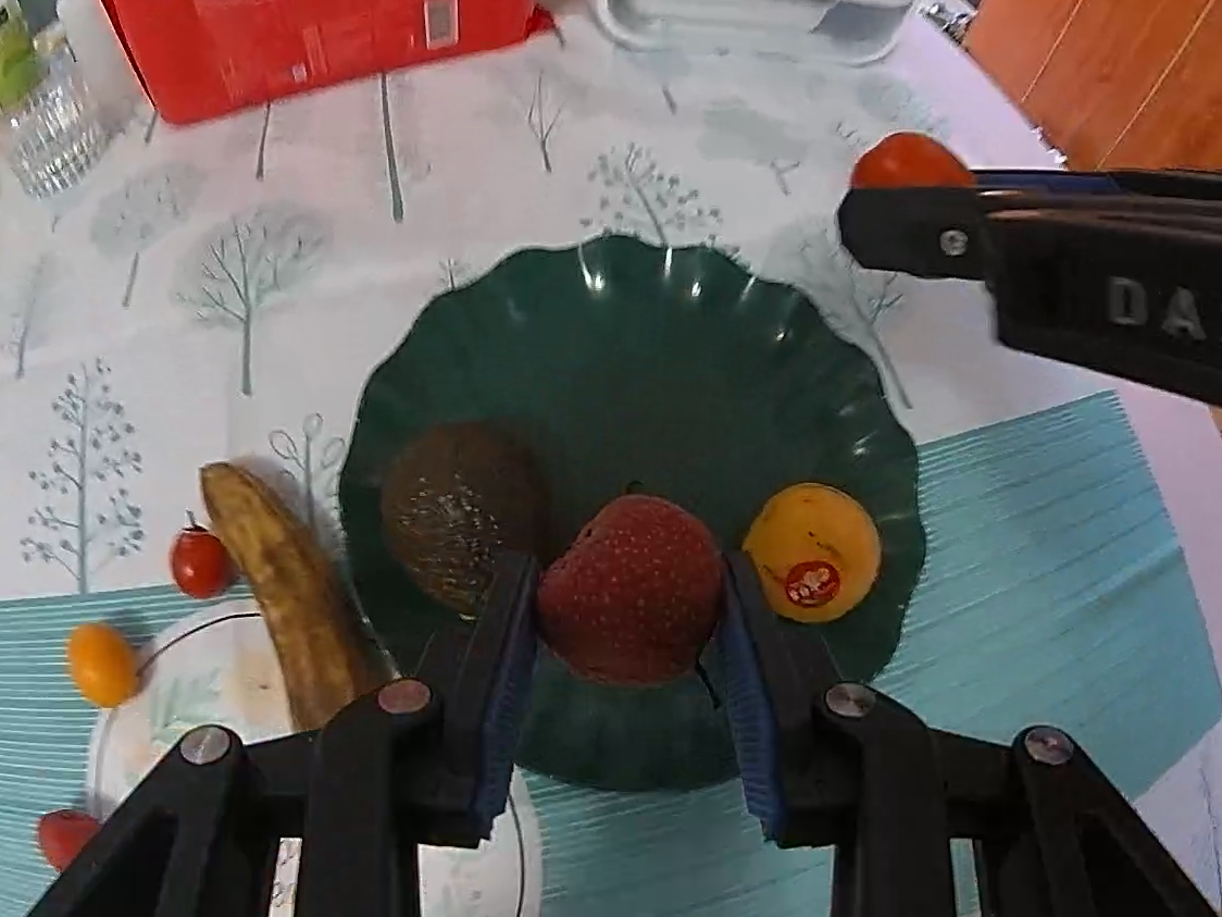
**Question:** For someone standing across from the camera and looking straight back at it, is the cherry tomato at (197, 560) to the right or left of the dark red speckled strawberry-like fruit at (626, 584)? Answer in JSON.
**Answer:** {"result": "right"}

**Question:** Which side of the brown rough fruit at (456, 511) is the midpoint between the brown rough fruit at (456, 511) and the cherry tomato at (197, 560), left or right? Answer in JSON.
**Answer:** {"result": "left"}

